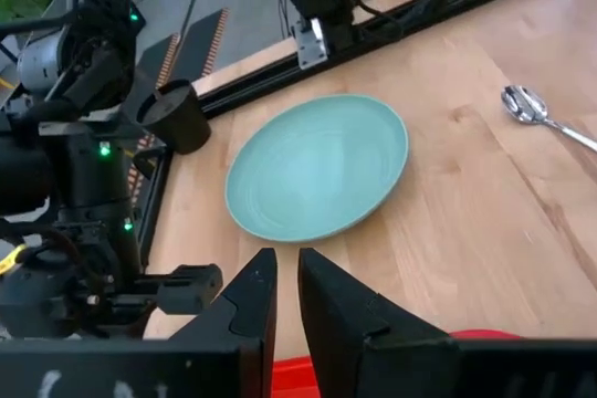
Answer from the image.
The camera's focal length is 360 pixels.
Along where the gripper points, the separation between its tips and the spoon near (x=525, y=105) is 31.2 cm.
Horizontally, the spoon near (x=525, y=105) is offset from the gripper to the right.
